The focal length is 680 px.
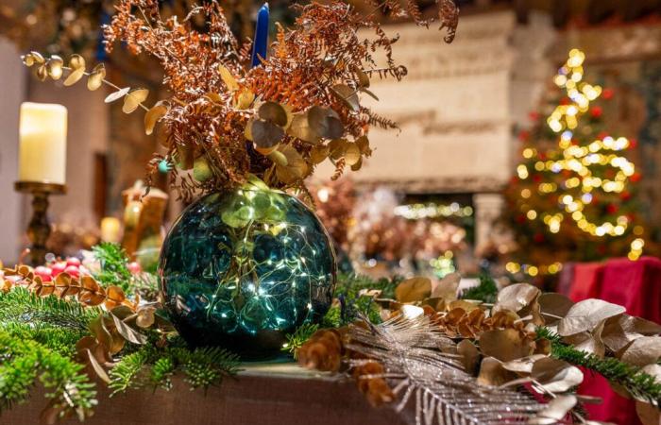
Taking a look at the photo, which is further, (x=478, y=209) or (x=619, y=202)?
(x=478, y=209)

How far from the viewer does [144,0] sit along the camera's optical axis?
67cm

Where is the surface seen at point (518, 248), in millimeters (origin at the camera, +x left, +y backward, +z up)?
(-1721, -6184, -332)

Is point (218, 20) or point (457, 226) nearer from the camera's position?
point (218, 20)

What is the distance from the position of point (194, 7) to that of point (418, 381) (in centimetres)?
43

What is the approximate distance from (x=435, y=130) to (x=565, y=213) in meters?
1.84

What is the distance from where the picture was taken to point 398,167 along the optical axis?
7340mm

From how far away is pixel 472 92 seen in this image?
23.4ft

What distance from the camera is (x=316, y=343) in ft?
1.67

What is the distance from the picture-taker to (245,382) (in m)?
0.53

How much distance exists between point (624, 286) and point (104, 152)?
6.18 meters

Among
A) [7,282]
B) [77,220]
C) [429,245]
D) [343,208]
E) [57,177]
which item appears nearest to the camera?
[7,282]

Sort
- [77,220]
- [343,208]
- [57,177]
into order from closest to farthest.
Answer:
[57,177], [343,208], [77,220]

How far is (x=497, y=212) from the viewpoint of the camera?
6977mm

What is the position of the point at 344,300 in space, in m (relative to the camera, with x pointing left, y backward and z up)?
(-0.01, -0.68, -0.09)

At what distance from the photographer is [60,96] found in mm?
6375

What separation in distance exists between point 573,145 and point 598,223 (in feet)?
2.40

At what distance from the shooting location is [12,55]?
16.7ft

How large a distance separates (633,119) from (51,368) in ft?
23.5

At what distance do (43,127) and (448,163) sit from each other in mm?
6230

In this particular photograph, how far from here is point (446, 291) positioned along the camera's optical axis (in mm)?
782

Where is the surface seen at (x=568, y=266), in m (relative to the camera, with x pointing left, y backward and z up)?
(-0.86, -2.43, -0.20)

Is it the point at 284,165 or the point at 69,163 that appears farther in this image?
the point at 69,163
